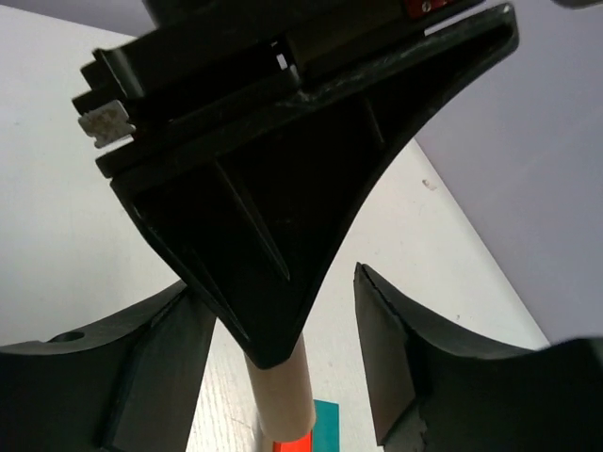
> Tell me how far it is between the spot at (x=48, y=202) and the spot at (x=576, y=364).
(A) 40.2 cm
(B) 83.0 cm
A
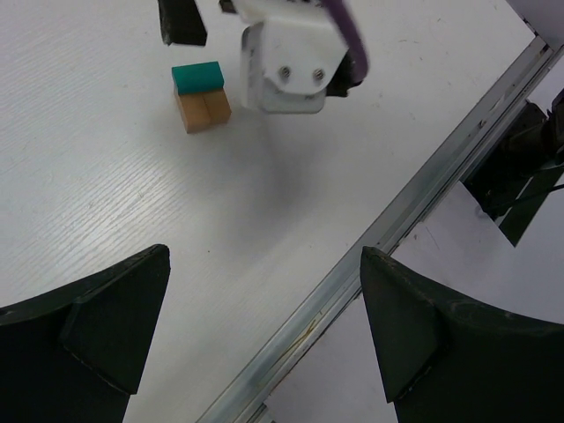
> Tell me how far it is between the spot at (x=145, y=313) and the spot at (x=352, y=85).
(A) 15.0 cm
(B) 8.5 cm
A
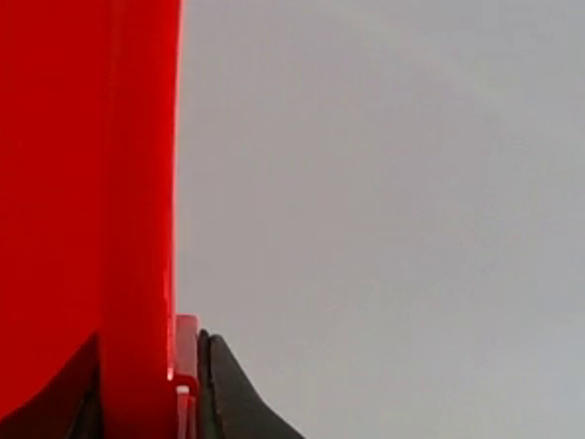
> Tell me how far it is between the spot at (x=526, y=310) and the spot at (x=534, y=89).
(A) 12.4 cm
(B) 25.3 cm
A
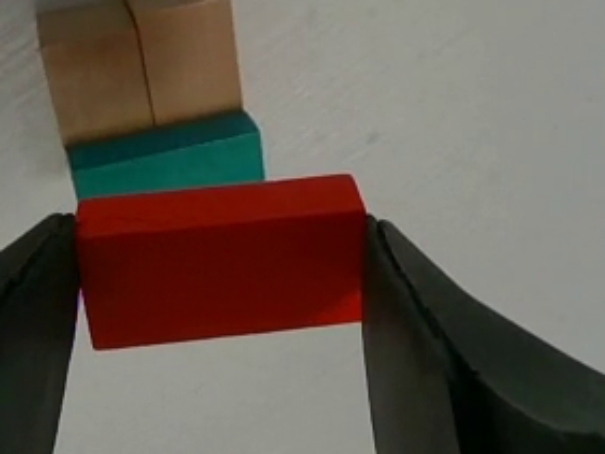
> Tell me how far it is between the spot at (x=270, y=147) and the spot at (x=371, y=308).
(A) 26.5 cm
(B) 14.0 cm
B
